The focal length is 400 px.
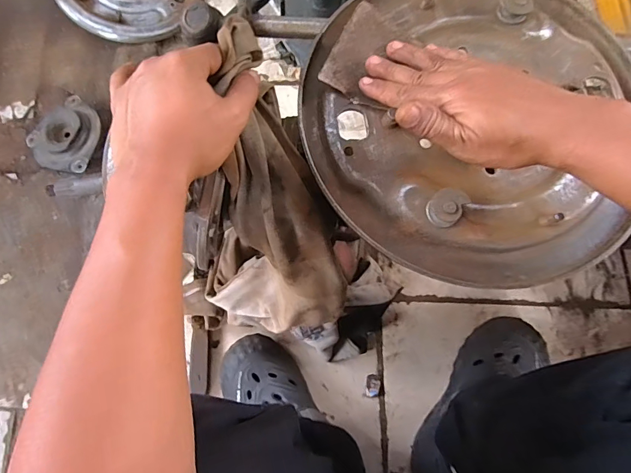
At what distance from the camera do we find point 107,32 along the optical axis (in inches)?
27.17

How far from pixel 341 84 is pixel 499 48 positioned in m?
0.148

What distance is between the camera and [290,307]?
508 mm

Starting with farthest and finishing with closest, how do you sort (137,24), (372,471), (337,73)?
(137,24), (372,471), (337,73)

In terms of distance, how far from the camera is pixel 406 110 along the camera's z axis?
294mm

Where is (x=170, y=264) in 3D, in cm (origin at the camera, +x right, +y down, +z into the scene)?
(-8.9, 1.6, 23.7)

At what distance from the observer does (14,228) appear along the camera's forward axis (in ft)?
2.119

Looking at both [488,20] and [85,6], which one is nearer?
[488,20]

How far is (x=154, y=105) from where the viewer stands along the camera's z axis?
25.2cm

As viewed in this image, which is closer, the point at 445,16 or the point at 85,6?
the point at 445,16

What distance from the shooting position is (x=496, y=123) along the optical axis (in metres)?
0.294

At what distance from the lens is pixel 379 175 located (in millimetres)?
344

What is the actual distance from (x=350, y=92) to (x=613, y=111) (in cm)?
18.3

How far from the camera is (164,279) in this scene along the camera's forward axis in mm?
230

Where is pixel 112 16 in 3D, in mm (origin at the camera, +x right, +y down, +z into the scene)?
(-391, -422, 695)

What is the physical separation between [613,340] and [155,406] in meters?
0.715

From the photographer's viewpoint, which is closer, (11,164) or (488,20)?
(488,20)

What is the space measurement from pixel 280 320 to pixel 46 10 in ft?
2.574

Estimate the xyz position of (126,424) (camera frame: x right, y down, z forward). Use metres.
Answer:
(-0.088, 0.086, 0.182)

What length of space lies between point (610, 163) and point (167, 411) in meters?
0.305

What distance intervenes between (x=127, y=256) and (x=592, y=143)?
301mm

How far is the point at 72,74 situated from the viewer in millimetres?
710

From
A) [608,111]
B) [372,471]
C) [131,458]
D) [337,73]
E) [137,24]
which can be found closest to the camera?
[131,458]
